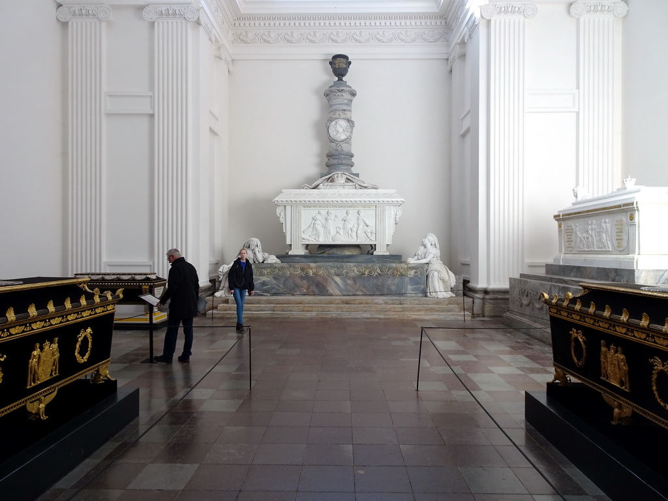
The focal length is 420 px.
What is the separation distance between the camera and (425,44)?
491 inches

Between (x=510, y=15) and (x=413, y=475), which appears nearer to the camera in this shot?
(x=413, y=475)

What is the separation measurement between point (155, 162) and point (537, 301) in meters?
8.28

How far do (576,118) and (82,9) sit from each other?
11.2 meters

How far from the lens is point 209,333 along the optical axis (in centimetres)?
733

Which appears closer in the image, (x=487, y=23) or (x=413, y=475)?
(x=413, y=475)

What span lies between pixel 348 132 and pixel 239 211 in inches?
158

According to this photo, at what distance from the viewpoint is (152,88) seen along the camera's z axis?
9398mm

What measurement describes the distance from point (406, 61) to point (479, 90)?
3.82 m

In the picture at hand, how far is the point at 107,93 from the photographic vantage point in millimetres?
9367

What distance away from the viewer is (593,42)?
9.48 m

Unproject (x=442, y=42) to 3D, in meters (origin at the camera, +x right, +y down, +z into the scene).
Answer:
(3.18, -6.08, 12.39)

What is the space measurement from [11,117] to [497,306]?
9.96 m

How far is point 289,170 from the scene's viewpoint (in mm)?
12703

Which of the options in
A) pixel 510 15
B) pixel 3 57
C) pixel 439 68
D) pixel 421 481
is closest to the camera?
pixel 421 481

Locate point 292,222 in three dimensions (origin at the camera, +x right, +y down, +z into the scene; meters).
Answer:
(-1.07, -0.72, 10.94)

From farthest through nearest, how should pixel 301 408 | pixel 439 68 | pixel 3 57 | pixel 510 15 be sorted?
pixel 439 68
pixel 510 15
pixel 3 57
pixel 301 408

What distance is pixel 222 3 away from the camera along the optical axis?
435 inches

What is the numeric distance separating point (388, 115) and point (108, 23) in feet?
24.5

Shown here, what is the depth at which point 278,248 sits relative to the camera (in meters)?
12.7

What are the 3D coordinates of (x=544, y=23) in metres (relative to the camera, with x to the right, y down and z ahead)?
(4.76, -5.14, 9.58)

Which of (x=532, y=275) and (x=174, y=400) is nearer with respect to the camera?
(x=174, y=400)

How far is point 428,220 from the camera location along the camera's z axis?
12625mm
